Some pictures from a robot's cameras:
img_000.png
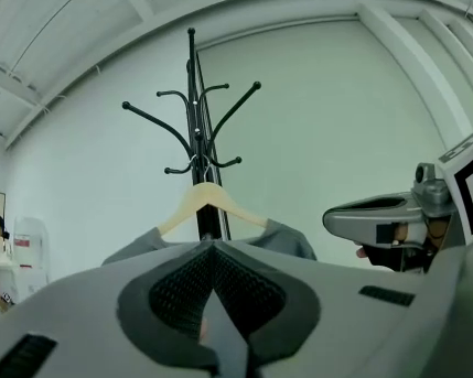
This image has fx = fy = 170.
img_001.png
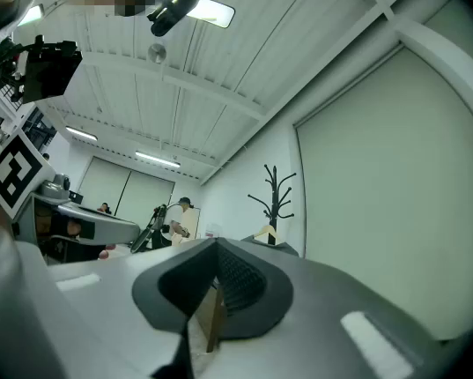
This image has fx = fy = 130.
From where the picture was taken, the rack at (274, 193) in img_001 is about forty-one inches away.
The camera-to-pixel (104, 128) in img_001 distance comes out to eighty-three inches.
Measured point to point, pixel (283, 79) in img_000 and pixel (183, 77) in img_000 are twenty-six inches apart.
